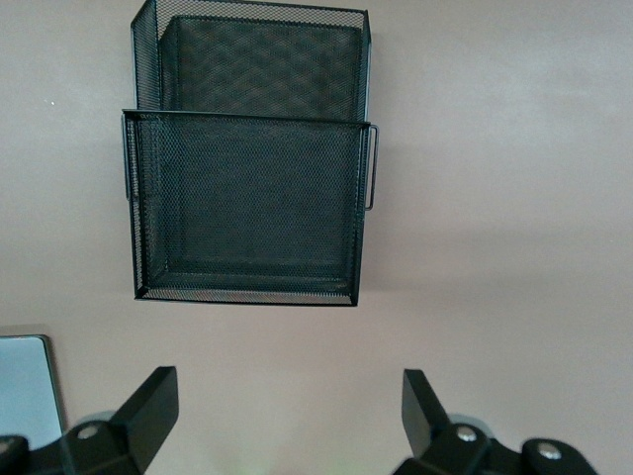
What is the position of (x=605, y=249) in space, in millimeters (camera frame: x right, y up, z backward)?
(439, -17, -580)

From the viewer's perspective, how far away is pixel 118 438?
0.110 meters

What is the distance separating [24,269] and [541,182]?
76.8 cm

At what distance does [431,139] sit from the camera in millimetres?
536

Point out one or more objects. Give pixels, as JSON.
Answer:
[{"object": "mesh basket", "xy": [246, 158]}]

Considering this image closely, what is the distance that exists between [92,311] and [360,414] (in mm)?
451

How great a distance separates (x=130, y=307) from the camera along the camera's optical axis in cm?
57.3

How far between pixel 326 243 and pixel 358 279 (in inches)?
4.81

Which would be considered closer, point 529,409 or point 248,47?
point 248,47

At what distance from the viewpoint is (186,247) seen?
1.775 feet

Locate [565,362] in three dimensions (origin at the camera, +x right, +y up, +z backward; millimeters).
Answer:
(402, -202, -620)

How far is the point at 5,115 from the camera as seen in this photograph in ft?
1.672

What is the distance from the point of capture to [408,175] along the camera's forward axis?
54.6 cm

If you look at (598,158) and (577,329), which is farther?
(577,329)

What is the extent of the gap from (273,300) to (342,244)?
15.6cm

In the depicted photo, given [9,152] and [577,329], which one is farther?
[577,329]

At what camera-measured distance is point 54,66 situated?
19.64 inches

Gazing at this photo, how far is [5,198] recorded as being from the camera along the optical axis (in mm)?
533
